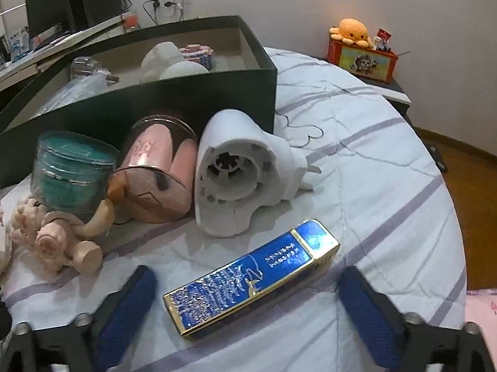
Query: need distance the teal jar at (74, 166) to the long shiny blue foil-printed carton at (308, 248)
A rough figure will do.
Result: Around 11 cm
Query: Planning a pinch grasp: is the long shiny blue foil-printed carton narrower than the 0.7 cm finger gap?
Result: No
